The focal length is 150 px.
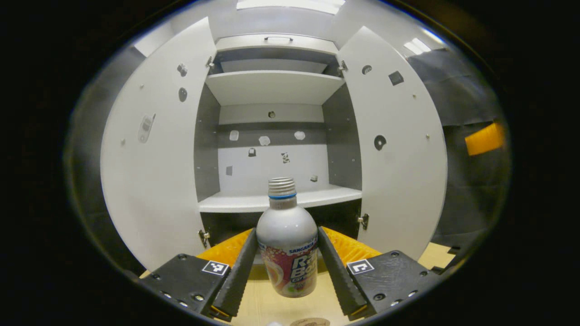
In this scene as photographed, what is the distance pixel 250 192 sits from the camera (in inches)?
21.51

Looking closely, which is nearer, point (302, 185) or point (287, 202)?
point (287, 202)

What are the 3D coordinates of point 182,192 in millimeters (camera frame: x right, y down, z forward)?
(-214, 61, 226)

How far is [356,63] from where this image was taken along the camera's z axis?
0.972 feet

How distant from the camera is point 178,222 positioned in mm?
188

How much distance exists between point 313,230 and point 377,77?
0.39 metres

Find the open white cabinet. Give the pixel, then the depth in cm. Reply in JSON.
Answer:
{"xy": [248, 202], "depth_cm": 36.5}

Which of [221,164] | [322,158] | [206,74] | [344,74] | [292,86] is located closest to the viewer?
[206,74]

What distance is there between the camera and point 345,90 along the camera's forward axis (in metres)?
0.41

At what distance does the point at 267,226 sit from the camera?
0.357ft

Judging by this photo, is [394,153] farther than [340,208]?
No

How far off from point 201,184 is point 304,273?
37.7 cm

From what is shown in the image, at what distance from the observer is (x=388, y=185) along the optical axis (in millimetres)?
275

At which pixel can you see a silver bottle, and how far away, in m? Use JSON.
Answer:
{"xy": [287, 235], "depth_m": 0.100}

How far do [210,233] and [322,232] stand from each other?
349 millimetres

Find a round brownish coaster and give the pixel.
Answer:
(311, 322)

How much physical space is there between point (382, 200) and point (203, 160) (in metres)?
0.51

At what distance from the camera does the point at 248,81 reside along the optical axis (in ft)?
1.29

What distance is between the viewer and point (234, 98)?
498 mm

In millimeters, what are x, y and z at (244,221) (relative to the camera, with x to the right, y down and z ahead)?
(-187, 267, 539)
